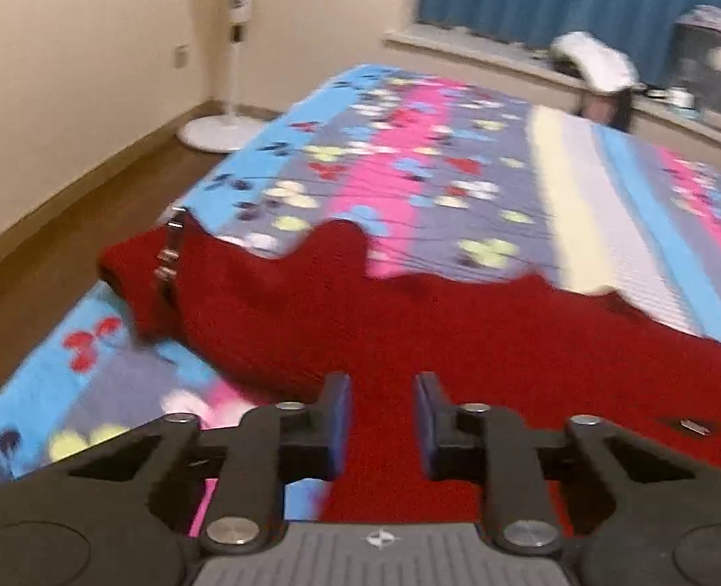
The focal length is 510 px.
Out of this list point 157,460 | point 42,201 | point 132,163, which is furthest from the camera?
point 132,163

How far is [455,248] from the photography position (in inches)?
23.43

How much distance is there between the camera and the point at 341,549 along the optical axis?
5.9 cm

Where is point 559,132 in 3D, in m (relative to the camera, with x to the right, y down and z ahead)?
(0.494, -0.397, 1.143)

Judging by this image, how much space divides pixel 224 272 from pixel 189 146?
62.51 inches

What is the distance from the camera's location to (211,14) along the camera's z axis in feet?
5.449

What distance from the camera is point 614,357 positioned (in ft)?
1.426

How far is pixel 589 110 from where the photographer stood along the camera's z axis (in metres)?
1.725

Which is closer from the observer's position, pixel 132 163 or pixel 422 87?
pixel 422 87

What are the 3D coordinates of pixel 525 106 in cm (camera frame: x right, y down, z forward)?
(45.9, -51.6, 129.0)

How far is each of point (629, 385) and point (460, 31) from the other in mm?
2306

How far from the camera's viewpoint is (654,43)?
1996 millimetres

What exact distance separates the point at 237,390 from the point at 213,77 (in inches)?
72.54

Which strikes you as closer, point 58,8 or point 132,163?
point 58,8

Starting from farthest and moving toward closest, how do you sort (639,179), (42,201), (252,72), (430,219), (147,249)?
(252,72), (42,201), (639,179), (430,219), (147,249)

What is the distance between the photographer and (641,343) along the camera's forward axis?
1.498 feet

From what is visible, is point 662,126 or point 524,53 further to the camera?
point 524,53

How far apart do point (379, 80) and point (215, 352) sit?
108.8cm

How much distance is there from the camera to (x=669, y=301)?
0.568 meters

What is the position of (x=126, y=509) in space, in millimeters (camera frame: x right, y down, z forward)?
(-34, 32, 63)

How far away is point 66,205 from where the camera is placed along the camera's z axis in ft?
4.335

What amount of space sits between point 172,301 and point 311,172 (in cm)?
38.9
